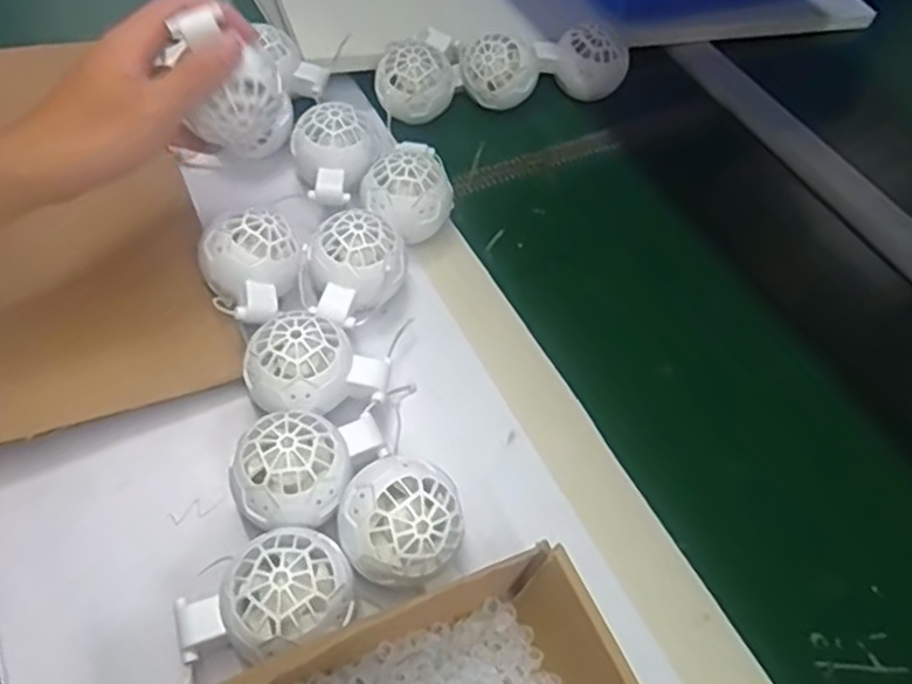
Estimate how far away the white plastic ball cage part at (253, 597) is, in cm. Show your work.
Opposite edges: (176, 632), (349, 561)
True span ≈ 8.8 cm
Apparent span = √((349 - 176)² + (632 - 561)²) = 187 px
Focal length ≈ 740 px
Depth = focal length × true span / apparent span = 740 × 8.8 / 187 = 34.8 cm
